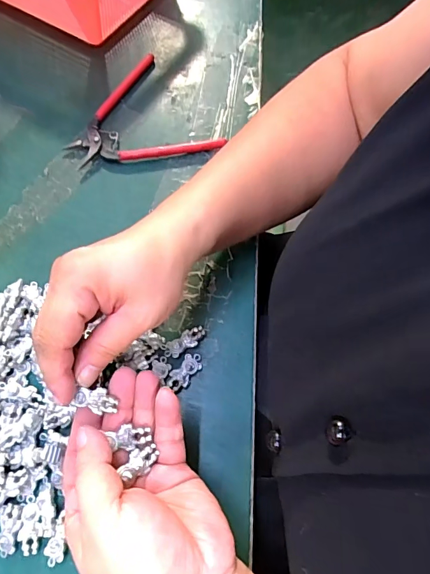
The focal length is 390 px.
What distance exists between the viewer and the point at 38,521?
246 millimetres

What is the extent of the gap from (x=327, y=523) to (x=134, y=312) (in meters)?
0.135

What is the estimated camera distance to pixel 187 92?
0.404 metres

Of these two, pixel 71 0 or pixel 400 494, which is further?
pixel 71 0

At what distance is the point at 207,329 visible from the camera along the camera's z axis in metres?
0.302

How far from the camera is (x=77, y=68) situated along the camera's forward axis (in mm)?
419

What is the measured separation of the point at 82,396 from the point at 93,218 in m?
0.179

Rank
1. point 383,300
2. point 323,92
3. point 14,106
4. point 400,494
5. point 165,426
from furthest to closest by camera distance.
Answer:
point 14,106
point 323,92
point 165,426
point 383,300
point 400,494

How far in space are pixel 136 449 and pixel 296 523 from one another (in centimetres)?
9.5

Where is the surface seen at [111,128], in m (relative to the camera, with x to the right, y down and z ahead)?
(-0.100, -0.153, 0.382)

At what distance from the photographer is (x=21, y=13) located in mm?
447

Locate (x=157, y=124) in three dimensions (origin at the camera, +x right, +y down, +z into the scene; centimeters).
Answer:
(-5.7, -15.8, 38.8)

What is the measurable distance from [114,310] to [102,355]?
0.089ft

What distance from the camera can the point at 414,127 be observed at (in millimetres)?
174

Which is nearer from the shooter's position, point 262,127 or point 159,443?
point 159,443

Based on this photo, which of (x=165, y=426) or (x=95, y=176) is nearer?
(x=165, y=426)

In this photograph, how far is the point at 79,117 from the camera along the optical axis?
1.305ft

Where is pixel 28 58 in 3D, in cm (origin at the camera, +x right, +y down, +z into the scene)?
(-20.5, -25.0, 43.1)

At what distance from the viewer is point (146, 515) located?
0.175m

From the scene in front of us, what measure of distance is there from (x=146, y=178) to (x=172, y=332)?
151 mm

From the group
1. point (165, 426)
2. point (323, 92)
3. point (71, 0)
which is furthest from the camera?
point (71, 0)

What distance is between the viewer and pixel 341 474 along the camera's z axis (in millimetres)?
145

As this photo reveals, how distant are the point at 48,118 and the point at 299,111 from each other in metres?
0.259
